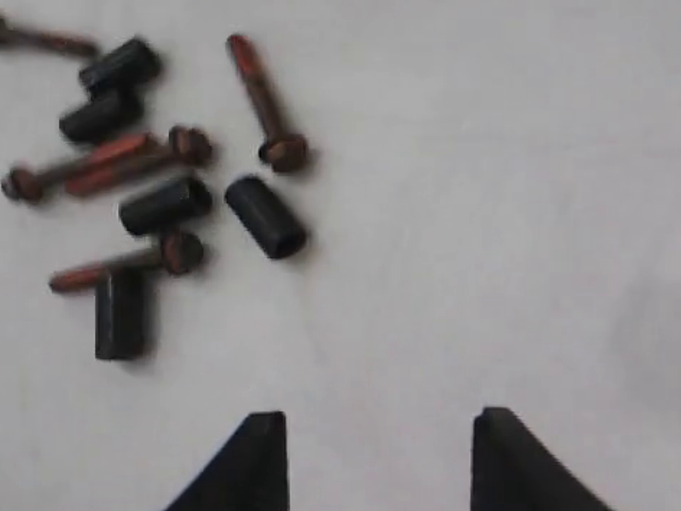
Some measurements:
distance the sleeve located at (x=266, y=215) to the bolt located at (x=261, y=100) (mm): 52
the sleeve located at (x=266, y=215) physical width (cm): 1.8
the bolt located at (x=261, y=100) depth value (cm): 28.9
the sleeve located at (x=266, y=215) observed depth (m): 0.268
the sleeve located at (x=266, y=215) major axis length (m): 0.037
